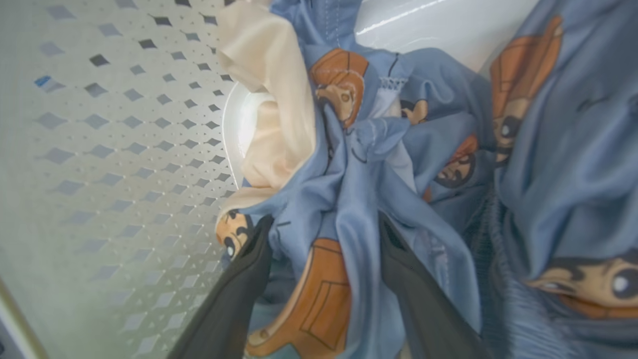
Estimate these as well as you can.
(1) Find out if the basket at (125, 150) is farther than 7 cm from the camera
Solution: yes
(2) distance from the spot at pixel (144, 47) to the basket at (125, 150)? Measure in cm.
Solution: 5.0
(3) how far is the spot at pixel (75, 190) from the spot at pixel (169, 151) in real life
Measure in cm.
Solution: 4.6
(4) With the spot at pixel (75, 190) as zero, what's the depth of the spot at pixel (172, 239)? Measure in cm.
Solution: 3.2
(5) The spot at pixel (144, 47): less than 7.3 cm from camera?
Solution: no
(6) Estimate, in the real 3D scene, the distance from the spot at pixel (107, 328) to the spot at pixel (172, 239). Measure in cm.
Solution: 4.8
